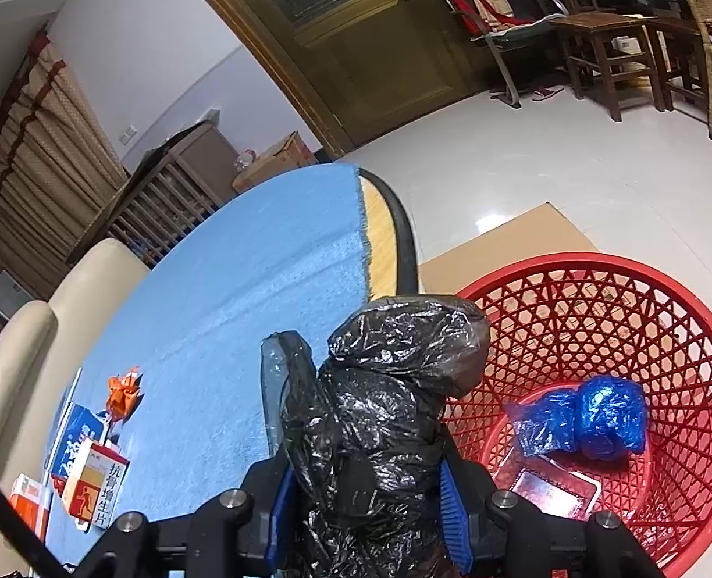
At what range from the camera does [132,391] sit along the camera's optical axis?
35.2cm

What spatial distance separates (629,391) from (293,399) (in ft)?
0.823

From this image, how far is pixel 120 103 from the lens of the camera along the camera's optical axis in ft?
6.671

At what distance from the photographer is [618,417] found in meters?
0.195

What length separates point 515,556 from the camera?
0.049 meters

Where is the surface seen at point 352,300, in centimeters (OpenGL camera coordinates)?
(-0.3, -0.8, -24.6)

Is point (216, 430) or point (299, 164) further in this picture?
point (299, 164)

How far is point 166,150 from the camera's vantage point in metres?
1.812

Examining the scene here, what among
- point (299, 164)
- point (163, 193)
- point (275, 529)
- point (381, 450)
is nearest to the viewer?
point (275, 529)

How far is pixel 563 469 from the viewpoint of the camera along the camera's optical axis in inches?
9.04

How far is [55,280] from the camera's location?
113.95 inches

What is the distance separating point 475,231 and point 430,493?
122.4cm

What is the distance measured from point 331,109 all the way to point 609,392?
8.272ft

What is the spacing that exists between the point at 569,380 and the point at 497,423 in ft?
0.266

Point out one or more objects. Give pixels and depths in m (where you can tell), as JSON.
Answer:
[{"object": "red basket", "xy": [705, 334]}, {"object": "black bag", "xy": [380, 450], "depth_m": 0.093}]

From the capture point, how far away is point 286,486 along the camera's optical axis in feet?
0.263

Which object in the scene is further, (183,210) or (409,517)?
(183,210)

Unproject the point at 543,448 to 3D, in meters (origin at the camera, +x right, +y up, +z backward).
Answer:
(0.139, -0.113, -0.218)
